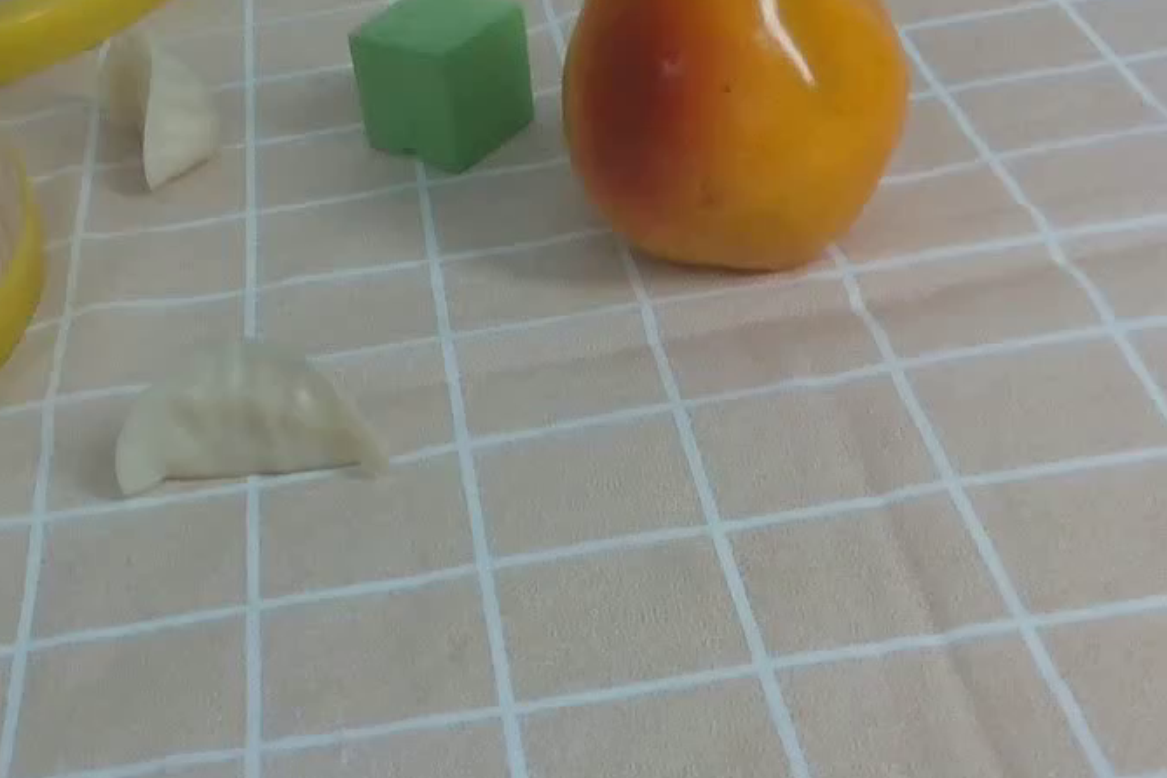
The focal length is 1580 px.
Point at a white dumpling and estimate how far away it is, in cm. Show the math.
Pixel: (250, 416)
Endpoints: (125, 422), (349, 402)
Size in pixels = sqrt((349 - 125)^2 + (422 - 402)^2) = 225 px
Physical size ≈ 5.4 cm
Distance = focal length * physical size / size in pixels = 1580 * 5.4 / 225 = 37.9 cm
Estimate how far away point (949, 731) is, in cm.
27.7
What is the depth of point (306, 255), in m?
0.421
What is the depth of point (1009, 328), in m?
0.356
